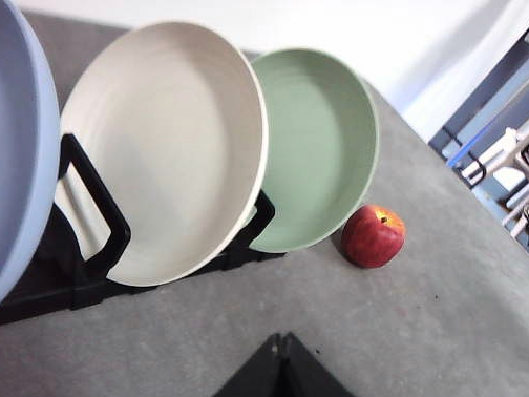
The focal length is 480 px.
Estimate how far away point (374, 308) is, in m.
0.55
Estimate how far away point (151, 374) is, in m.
0.36
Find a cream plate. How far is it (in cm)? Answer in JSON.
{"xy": [164, 148], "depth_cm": 38.8}
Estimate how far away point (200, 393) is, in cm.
37.2
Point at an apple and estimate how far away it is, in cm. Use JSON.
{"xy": [373, 234], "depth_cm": 55.5}
